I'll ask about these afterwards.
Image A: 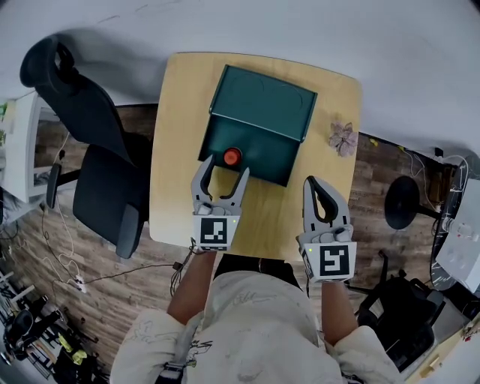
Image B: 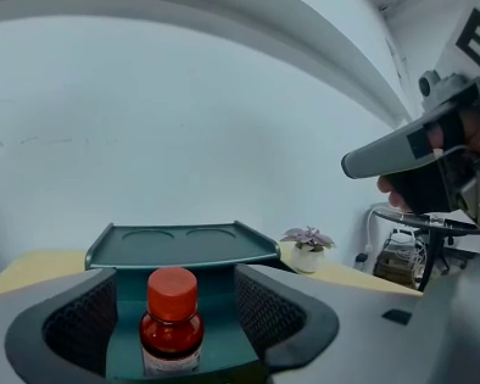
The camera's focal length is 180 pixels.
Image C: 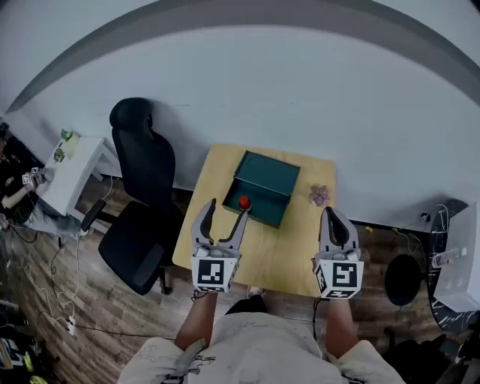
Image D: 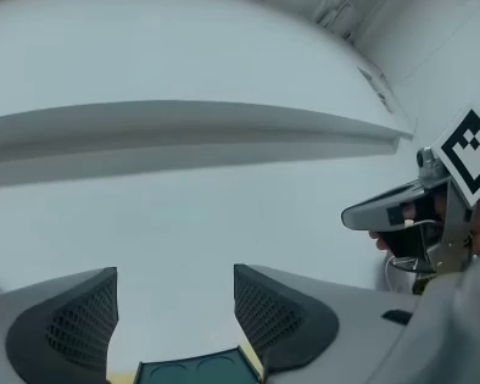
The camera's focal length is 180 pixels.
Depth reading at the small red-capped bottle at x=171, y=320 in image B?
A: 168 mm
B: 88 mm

B: 88 mm

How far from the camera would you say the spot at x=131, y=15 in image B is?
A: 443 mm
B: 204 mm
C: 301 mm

C: 301 mm

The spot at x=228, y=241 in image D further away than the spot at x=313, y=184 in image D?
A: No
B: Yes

A: No

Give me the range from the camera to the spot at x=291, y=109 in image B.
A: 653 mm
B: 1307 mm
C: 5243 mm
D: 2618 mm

A: 653 mm

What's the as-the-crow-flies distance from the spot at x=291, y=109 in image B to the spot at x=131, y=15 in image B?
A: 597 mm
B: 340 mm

A: 597 mm

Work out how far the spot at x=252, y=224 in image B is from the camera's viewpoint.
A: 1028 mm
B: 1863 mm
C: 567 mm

C: 567 mm

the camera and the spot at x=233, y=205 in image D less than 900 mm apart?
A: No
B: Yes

B: Yes

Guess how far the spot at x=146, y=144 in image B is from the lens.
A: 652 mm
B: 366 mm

B: 366 mm

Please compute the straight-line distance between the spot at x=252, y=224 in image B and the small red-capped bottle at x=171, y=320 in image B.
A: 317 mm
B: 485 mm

B: 485 mm

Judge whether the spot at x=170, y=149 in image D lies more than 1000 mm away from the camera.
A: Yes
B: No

B: No

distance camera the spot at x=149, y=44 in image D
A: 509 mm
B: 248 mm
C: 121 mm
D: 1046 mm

A: 509 mm

